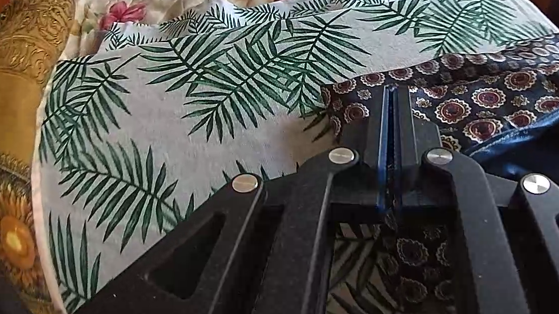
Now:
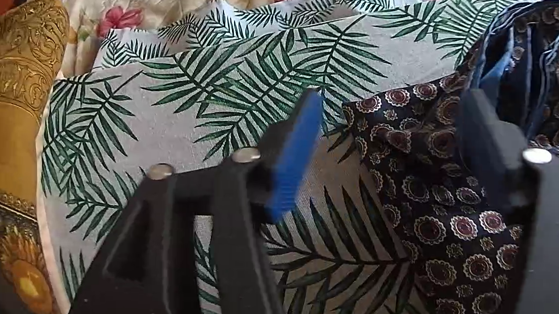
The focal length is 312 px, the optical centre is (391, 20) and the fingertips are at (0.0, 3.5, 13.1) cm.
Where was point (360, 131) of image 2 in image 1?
[335, 111]
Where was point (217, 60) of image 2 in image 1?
[209, 46]
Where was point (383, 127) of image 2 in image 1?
[356, 107]
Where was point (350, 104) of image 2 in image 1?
[328, 85]
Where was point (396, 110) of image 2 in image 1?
[370, 89]
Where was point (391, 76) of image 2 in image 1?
[369, 66]
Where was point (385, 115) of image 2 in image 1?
[359, 95]
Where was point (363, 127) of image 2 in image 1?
[338, 107]
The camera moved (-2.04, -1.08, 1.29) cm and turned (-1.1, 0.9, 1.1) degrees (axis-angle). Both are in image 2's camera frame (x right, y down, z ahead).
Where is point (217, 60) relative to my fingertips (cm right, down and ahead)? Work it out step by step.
Match in image 1: (209, 46)
Lens distortion: too large to triangulate
Depth by eye ≈ 20.9 cm
Right of the camera ≈ -13.2 cm
Down from the camera ≈ 3.1 cm
From the fingertips = (right, down, depth) - fingertips = (-13.2, 3.1, 20.9) - (0.0, 3.5, 13.1) = (-13.2, -0.4, 7.8) cm
Would the fingertips close on that exact spot? no
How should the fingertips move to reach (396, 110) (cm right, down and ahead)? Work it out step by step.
Match in image 1: (370, 89)
Lens distortion: small
Without the rotation = (370, 89) rotated by (1.1, -0.9, -1.1) degrees = (366, 83)
Shift in x = 366 - 396 = -30 px
Pixels from centre = 366 - 391 = -25 px
Depth = (focal length × move right - pixels from centre × move ahead) / shift = (312 × (-2.04) - (-25) × 1.29) / (-30) = (-636.48 - (-32.25)) / (-30) = -604.23 / (-30) = 20.1 cm
Right of the camera ≈ 0.3 cm
Down from the camera ≈ 6.0 cm
From the fingertips = (right, down, depth) - fingertips = (0.3, 6.0, 20.1) - (0.0, 3.5, 13.1) = (0.3, 2.5, 7.0) cm
Would the fingertips close on that exact spot? no
